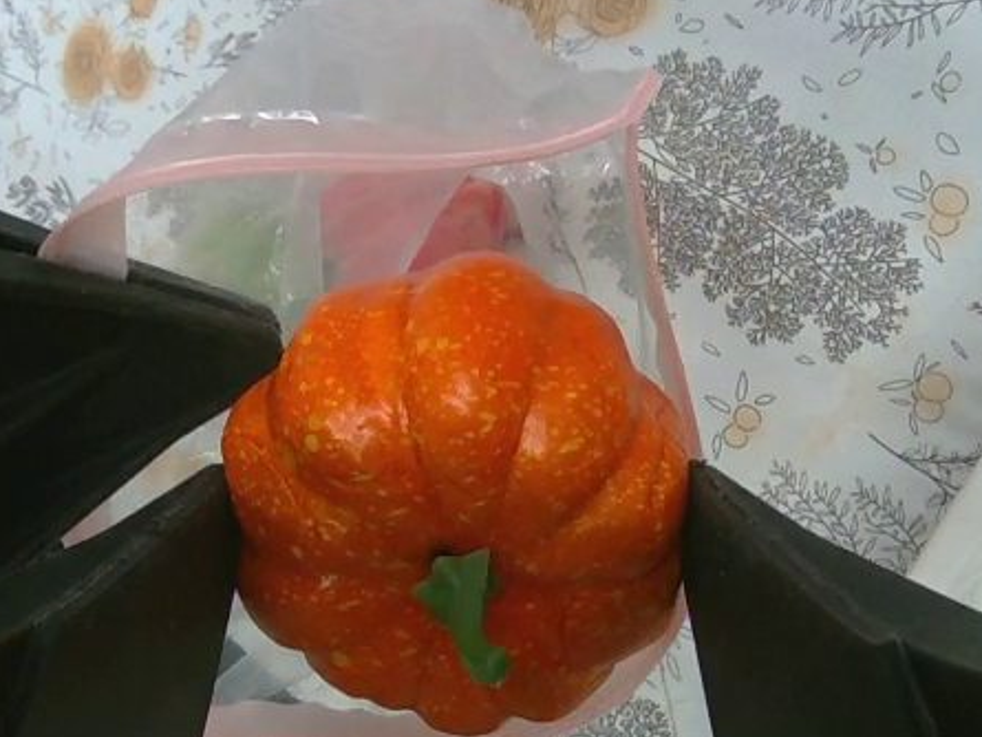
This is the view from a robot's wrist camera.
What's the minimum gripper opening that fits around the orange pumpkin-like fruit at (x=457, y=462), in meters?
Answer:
0.072
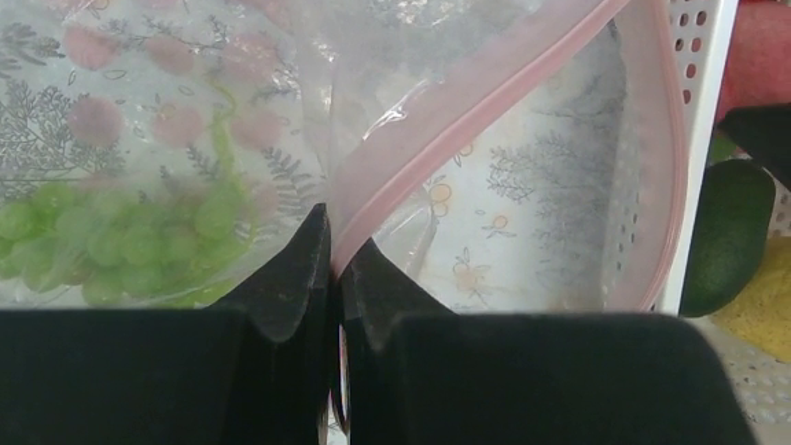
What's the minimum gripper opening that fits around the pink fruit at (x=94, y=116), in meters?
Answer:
0.028
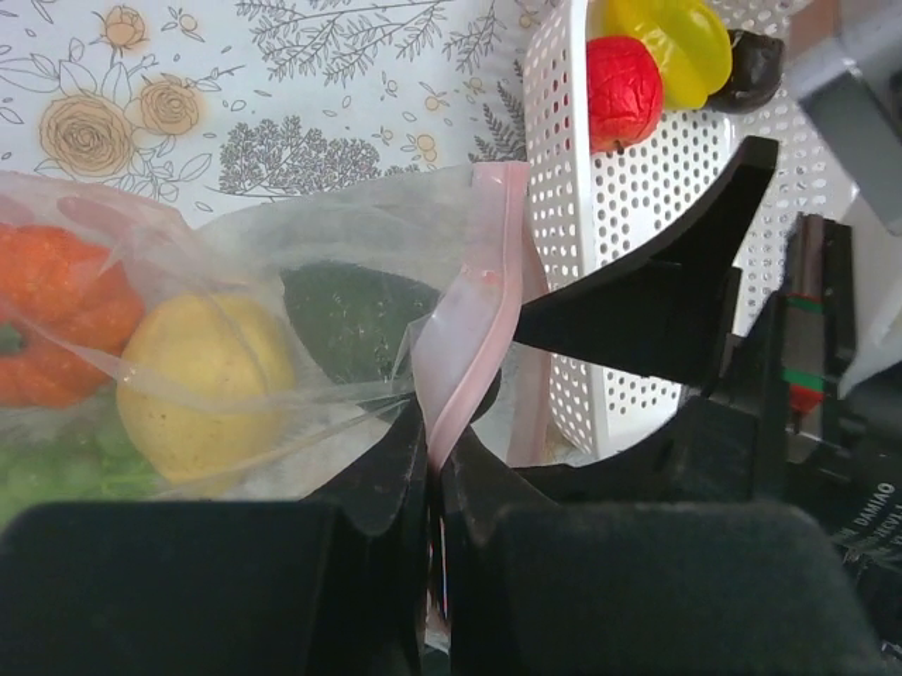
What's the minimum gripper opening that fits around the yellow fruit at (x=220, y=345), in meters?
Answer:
0.087
